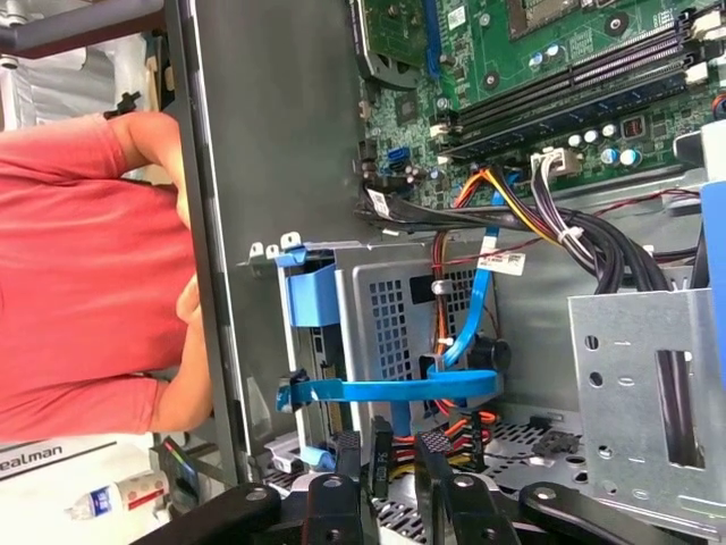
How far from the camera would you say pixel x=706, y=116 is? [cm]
21.4
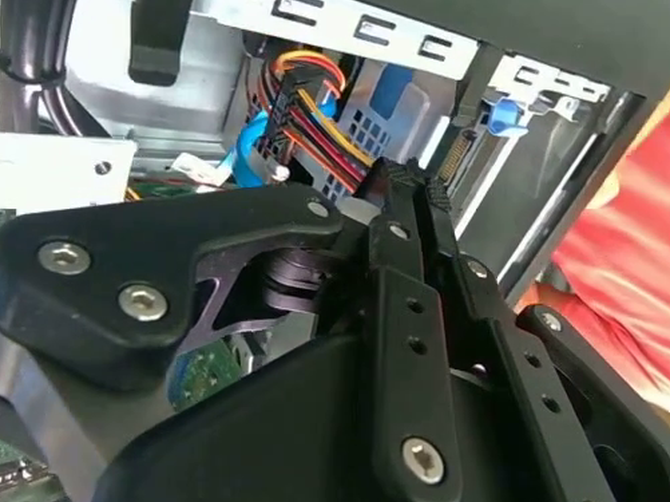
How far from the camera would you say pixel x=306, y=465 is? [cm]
6.5
